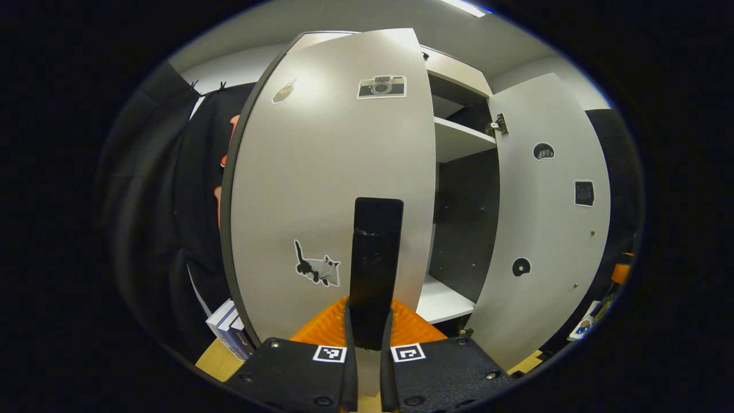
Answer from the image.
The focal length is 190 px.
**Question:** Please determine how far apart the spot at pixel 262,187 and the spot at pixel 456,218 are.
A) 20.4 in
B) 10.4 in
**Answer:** B) 10.4 in

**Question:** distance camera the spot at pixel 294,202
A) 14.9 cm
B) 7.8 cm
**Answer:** A) 14.9 cm

